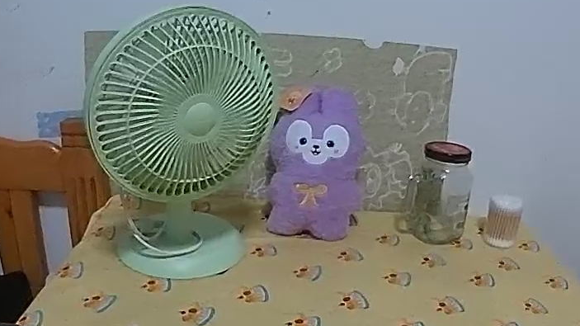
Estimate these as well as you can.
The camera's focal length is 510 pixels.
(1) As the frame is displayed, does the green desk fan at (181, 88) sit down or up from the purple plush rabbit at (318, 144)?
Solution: up
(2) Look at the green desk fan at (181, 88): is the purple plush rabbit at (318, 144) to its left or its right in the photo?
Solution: right
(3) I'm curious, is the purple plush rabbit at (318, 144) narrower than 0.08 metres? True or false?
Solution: false
